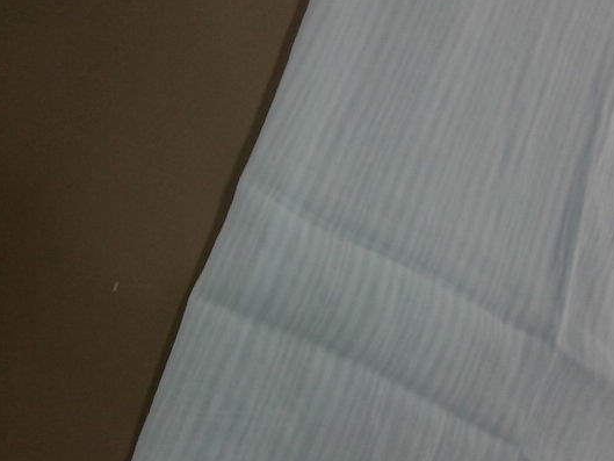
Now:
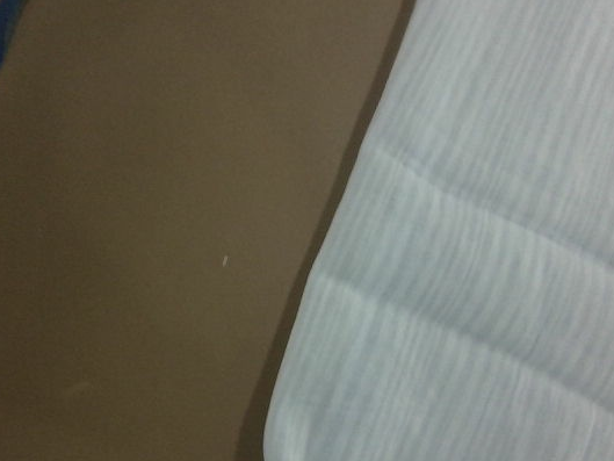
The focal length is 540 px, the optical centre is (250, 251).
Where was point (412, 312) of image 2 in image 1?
[283, 331]
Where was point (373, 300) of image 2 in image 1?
[247, 320]
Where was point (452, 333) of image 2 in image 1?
[318, 349]
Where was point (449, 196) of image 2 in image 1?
[317, 229]
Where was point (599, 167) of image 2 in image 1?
[449, 202]
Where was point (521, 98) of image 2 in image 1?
[382, 142]
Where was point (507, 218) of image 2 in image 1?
[368, 248]
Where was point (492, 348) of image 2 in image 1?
[355, 362]
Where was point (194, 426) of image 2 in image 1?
[81, 438]
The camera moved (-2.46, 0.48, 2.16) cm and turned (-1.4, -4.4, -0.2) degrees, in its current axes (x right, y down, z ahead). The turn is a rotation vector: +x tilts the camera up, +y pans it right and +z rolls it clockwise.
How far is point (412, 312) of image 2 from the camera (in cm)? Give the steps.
In image 1: (283, 331)
Lens distortion: small
Corrected for the turn = (283, 331) rotated by (1.4, 4.4, 0.2) degrees = (324, 318)
Shift in x = 324 − 412 = -88 px
Pixels from centre = 324 − 250 = 74 px
Depth = (focal length × move right − pixels from centre × move ahead) ÷ shift = (540 × (-2.46) − 74 × 2.16) ÷ (-88) = (-1328.4 − 159.84) ÷ (-88) = -1488.24 ÷ (-88) = 16.9 cm
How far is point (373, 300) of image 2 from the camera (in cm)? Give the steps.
In image 1: (247, 320)
Lens distortion: small
Corrected for the turn = (247, 320) rotated by (1.4, 4.4, 0.2) degrees = (288, 307)
Shift in x = 288 − 373 = -85 px
Pixels from centre = 288 − 250 = 38 px
Depth = (focal length × move right − pixels from centre × move ahead) ÷ shift = (540 × (-2.46) − 38 × 2.16) ÷ (-85) = (-1328.4 − 82.08) ÷ (-85) = -1410.48 ÷ (-85) = 16.6 cm
